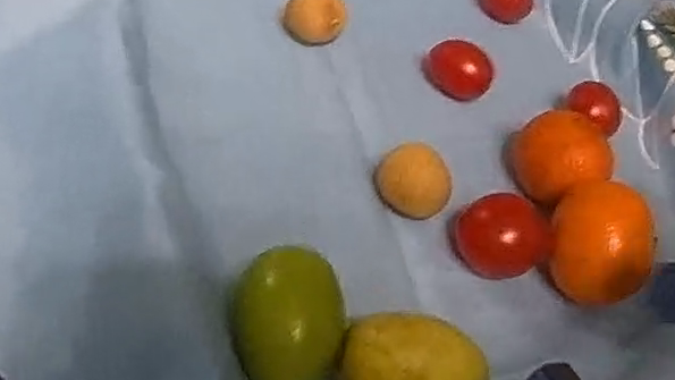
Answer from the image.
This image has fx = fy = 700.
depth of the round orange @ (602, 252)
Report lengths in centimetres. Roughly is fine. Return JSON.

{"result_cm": 22}

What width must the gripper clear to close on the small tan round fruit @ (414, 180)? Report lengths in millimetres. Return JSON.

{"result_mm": 28}

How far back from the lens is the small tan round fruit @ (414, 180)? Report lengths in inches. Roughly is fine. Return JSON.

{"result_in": 10}

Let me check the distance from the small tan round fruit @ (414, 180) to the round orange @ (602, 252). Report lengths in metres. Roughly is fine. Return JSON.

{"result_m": 0.07}

